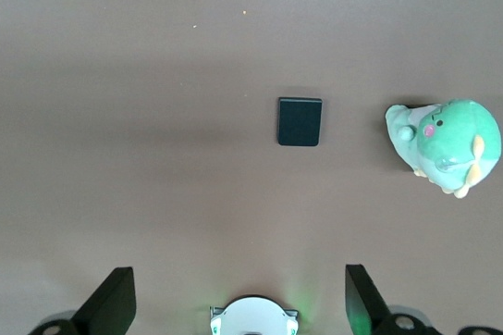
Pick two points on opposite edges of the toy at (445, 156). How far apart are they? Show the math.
True size ≈ 12.4 cm
Edge pixels: (441, 104), (449, 193)
Apparent size = sqrt((449 - 441)^2 + (193 - 104)^2) = 89 px
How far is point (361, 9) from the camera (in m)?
0.561
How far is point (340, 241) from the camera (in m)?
0.708
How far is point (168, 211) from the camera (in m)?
0.690
